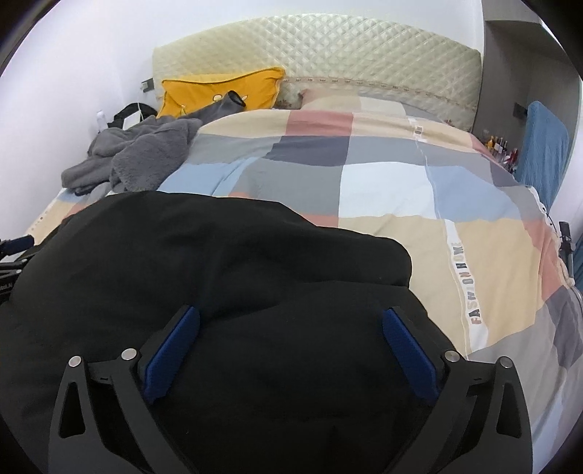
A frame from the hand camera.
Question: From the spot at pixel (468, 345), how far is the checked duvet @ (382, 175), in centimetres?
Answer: Approximately 33.8 cm.

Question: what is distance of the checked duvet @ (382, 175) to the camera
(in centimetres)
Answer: Approximately 39.9 cm.

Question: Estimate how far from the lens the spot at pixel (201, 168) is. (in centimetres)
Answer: Approximately 47.1 cm.

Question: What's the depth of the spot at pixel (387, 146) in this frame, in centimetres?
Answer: Approximately 48.1 cm.

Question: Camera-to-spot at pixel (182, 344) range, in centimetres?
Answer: Approximately 8.7 cm.

